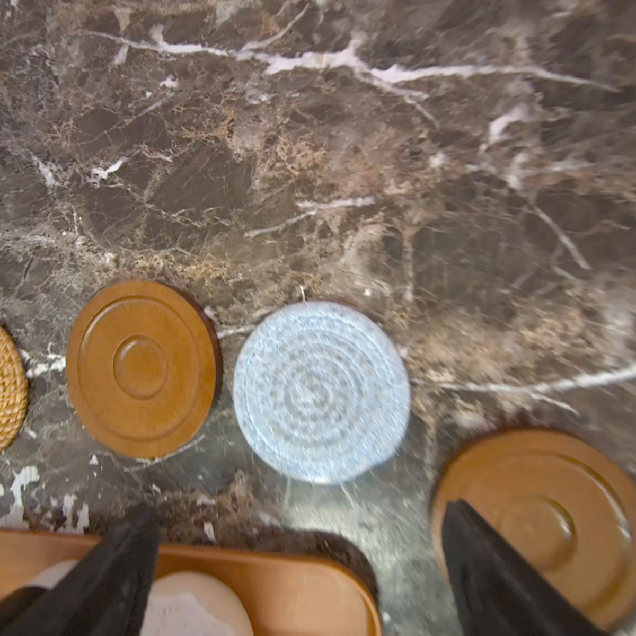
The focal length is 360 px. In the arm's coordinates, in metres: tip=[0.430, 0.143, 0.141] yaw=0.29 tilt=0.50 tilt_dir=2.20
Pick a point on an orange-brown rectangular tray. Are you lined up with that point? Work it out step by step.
Orange-brown rectangular tray: pixel (302, 597)
Going straight down, the gripper lands at: (334, 409)
Gap right in the image ≈ -0.020 m
Gap up in the image ≈ -0.114 m
Image right, in the arm's axes = (cos(yaw), sin(yaw)) = (cos(0.29), sin(0.29)) = (0.958, 0.286)
Image up, in the arm's axes = (-sin(yaw), cos(yaw)) = (-0.286, 0.958)
Move = gap right × image right + gap up × image up = -0.020 × (0.958, 0.286) + (-0.114) × (-0.286, 0.958) = (0.013, -0.115) m
New position = tip + move = (0.430, 0.143) + (0.013, -0.115) = (0.443, 0.028) m
Length of the move = √(0.013² + (-0.115)²) = 0.116 m
Lined up (within 0.02 m)? 0.116 ≥ 0.02, so no
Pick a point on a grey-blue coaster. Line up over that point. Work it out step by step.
Grey-blue coaster: pixel (320, 374)
Going straight down, the gripper lands at: (334, 409)
Gap right in the image ≈ -0.010 m
Gap up in the image ≈ 0.020 m
Image right, in the arm's axes = (cos(yaw), sin(yaw)) = (cos(0.29), sin(0.29)) = (0.958, 0.286)
Image up, in the arm's axes = (-sin(yaw), cos(yaw)) = (-0.286, 0.958)
Move = gap right × image right + gap up × image up = -0.010 × (0.958, 0.286) + 0.020 × (-0.286, 0.958) = (-0.015, 0.016) m
New position = tip + move = (0.430, 0.143) + (-0.015, 0.016) = (0.415, 0.159) m
Length of the move = √((-0.015)² + 0.016²) = 0.022 m
Lined up before moving (within 0.02 m)? 0.022 ≥ 0.02, so no
